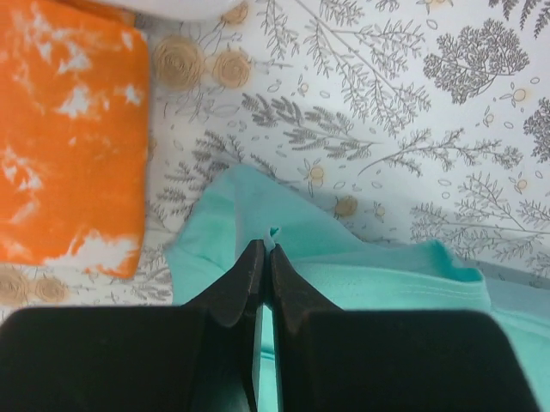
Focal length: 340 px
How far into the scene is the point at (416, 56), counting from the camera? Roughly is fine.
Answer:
25cm
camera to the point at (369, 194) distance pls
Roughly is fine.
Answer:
28cm
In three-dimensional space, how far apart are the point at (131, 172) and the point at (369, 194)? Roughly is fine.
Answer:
19cm
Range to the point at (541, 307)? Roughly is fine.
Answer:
29cm
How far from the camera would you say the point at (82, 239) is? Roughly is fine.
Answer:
27cm
